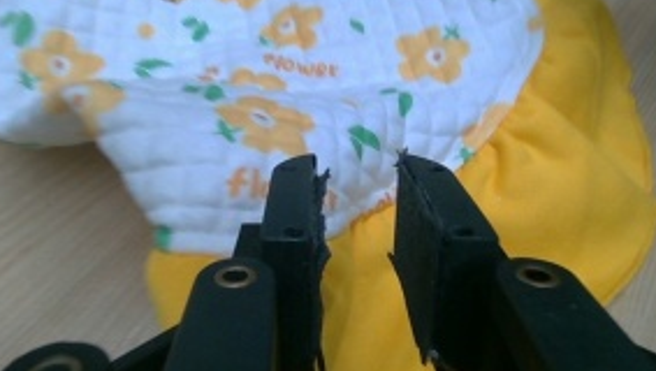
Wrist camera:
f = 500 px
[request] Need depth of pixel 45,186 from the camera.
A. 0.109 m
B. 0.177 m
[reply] B
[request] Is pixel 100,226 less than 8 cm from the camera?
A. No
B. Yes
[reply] A
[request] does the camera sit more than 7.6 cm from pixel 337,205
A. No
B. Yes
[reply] B
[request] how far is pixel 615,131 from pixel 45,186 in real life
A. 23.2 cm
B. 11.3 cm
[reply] A
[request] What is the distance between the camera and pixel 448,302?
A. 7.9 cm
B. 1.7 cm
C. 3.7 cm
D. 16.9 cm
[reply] A
